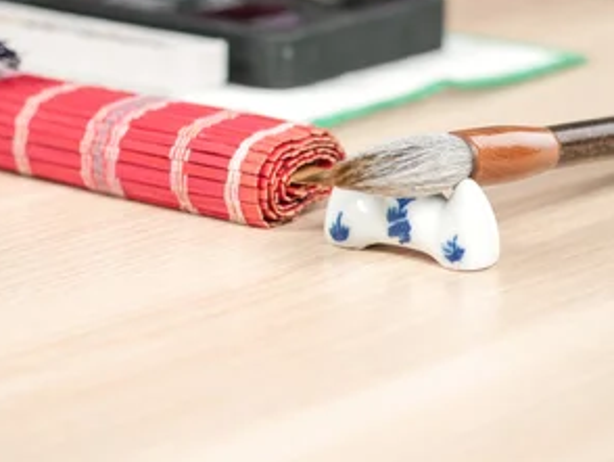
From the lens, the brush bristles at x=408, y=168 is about 105.0 centimetres away.
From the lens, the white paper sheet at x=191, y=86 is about 120.1 centimetres away.
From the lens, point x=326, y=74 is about 121.8 centimetres away.
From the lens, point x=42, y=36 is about 121.9 centimetres away.
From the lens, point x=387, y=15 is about 123.3 centimetres away.
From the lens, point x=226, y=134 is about 110.8 centimetres away.
